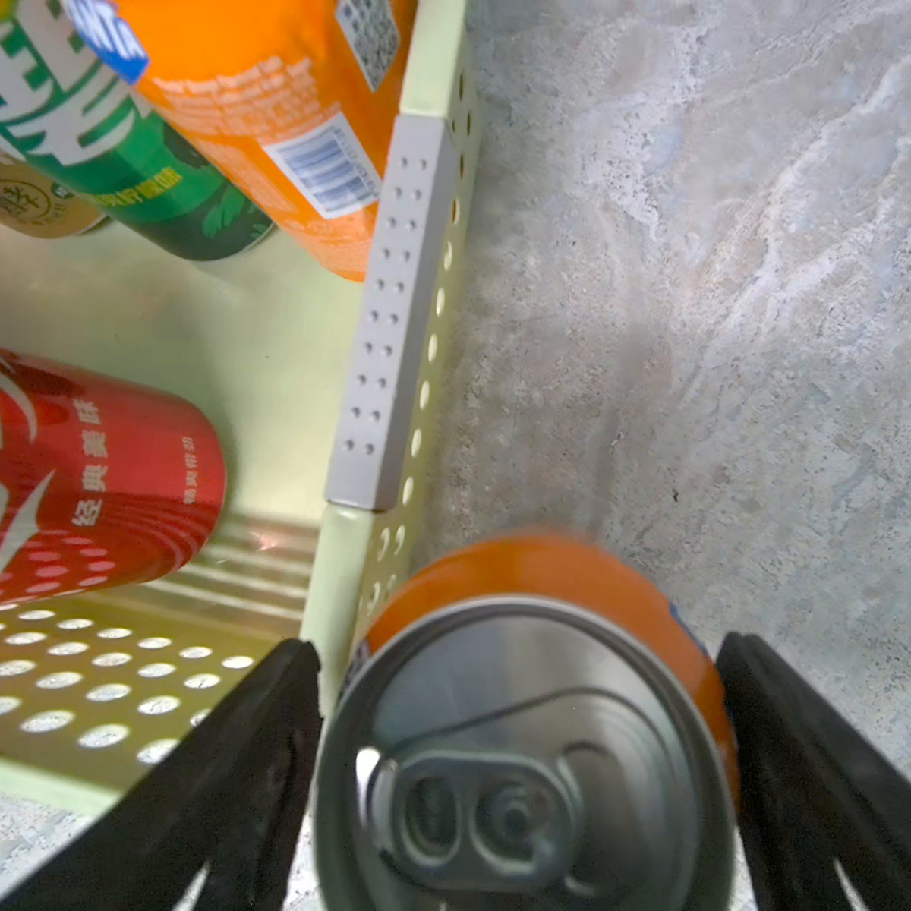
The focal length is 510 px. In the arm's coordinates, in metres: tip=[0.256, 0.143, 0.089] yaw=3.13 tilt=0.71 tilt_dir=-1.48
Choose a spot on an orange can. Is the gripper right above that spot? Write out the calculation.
Orange can: at (526, 757)
Going straight down, the gripper lands at: (511, 741)
Offset right in the image ~ 0.005 m
Offset up in the image ~ 0.006 m (measured in the arm's xy plane; from this camera angle, the point appears below the landing spot)
Image right, in the arm's axes = (cos(yaw), sin(yaw)) = (cos(3.13), sin(3.13)) = (-1.000, 0.012)
Image up, in the arm's axes = (-sin(yaw), cos(yaw)) = (-0.012, -1.000)
Move = offset right * image right + offset up * image up = 0.005 * (-1.000, 0.012) + 0.006 * (-0.012, -1.000) = (-0.005, -0.006) m
New position = tip + move = (0.256, 0.143) + (-0.005, -0.006) = (0.251, 0.137) m
Distance to move = sqrt((-0.005)**2 + (-0.006)**2) = 0.008 m
Lined up (within 0.02 m)? 0.008 < 0.02, so yes
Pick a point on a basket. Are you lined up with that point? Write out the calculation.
Basket: at (393, 316)
Going straight down, the gripper lands at: (511, 741)
Offset right in the image ~ -0.027 m
Offset up in the image ~ 0.082 m
Image right, in the arm's axes = (cos(yaw), sin(yaw)) = (cos(3.13), sin(3.13)) = (-1.000, 0.012)
Image up, in the arm's axes = (-sin(yaw), cos(yaw)) = (-0.012, -1.000)
Move = offset right * image right + offset up * image up = -0.027 * (-1.000, 0.012) + 0.082 * (-0.012, -1.000) = (0.026, -0.082) m
New position = tip + move = (0.256, 0.143) + (0.026, -0.082) = (0.282, 0.061) m
Distance to move = sqrt(0.026**2 + (-0.082)**2) = 0.086 m
Lined up (within 0.02 m)? 0.086 >= 0.02, so no
